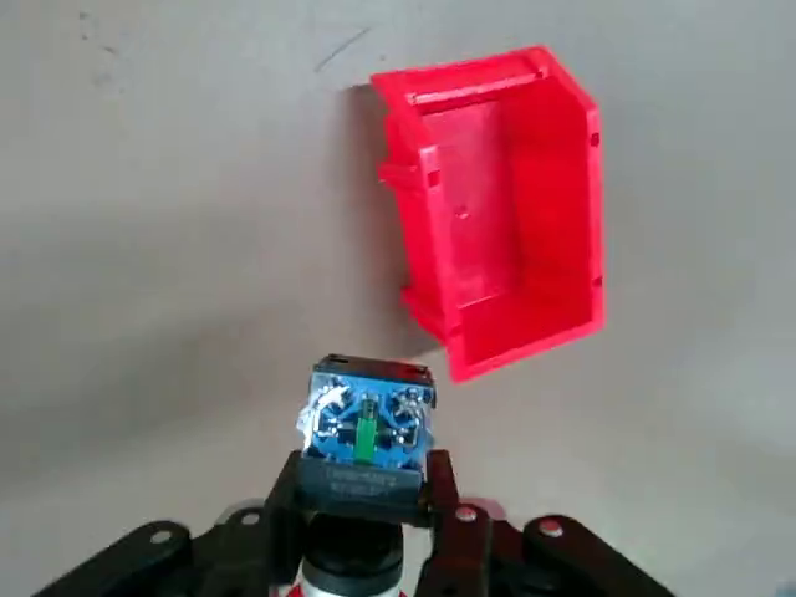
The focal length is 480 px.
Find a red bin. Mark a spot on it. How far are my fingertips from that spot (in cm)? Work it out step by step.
Where the fingertips would meet: pixel (373, 469), depth: about 15.6 cm
Red bin: pixel (493, 171), depth: about 33.3 cm
Forward = object depth - fingertip depth = 33.3 - 15.6 = 17.7 cm
Right of the fingertips: about 7.3 cm
Down from the fingertips: about -14.5 cm
Straight-line distance = sqrt(forward^2 + right^2 + down^2) = sqrt(17.7^2 + 7.3^2 + (-14.5)^2) = 24.0 cm
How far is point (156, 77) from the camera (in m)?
0.254
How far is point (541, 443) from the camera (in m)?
0.436
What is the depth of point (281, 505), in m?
0.114
